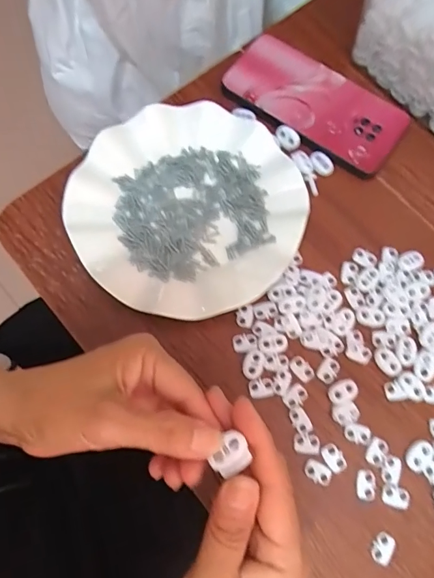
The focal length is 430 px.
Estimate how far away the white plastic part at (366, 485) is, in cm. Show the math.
Opposite edges: (365, 469), (365, 501)
Real size parallel to the image plane ~ 2.3 cm
Size in pixels = 501 - 469 = 32 px
Depth = focal length * real size / size in pixels = 430 * 2.3 / 32 = 30.9 cm
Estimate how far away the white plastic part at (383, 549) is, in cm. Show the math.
Opposite edges: (383, 531), (383, 566)
Real size parallel to the image plane ~ 2.4 cm
Size in pixels = 566 - 531 = 35 px
Depth = focal length * real size / size in pixels = 430 * 2.4 / 35 = 29.5 cm
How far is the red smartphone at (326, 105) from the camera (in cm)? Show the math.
Opposite edges: (238, 58), (392, 149)
Real size parallel to the image plane ~ 16.3 cm
Size in pixels = sqrt((392 - 238)**2 + (149 - 58)**2) = 179 px
Depth = focal length * real size / size in pixels = 430 * 16.3 / 179 = 39.2 cm
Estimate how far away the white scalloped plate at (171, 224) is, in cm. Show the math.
Opposite edges: (61, 210), (310, 210)
Real size parallel to the image plane ~ 20.4 cm
Size in pixels = 310 - 61 = 249 px
Depth = focal length * real size / size in pixels = 430 * 20.4 / 249 = 35.2 cm
